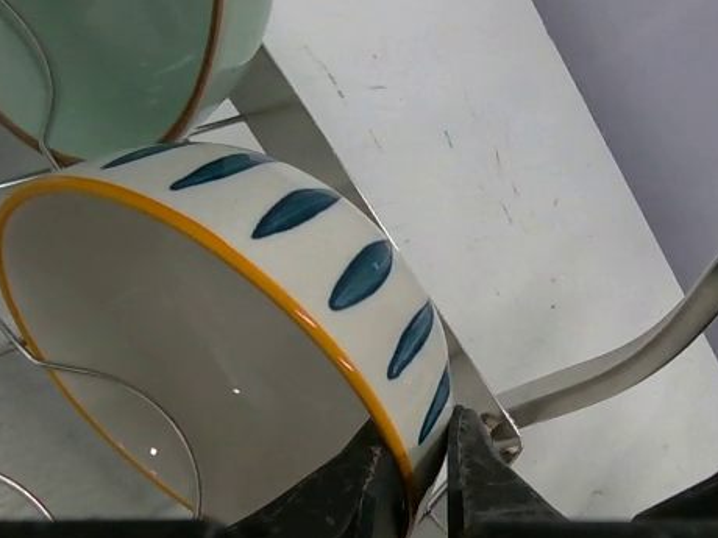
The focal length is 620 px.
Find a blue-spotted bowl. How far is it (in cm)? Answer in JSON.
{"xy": [200, 273], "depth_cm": 15.2}
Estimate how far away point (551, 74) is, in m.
0.52
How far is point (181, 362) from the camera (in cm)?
16.7
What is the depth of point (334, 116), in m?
0.33
